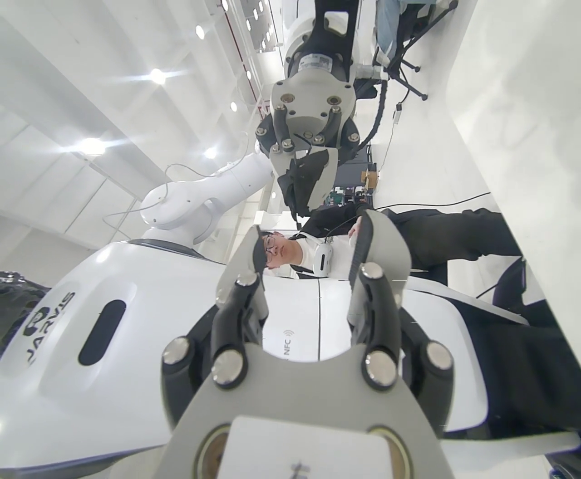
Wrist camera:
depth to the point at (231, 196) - 46 centimetres
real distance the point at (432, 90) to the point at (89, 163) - 434 centimetres
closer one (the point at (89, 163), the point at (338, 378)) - The point at (338, 378)
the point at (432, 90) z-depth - 205 centimetres
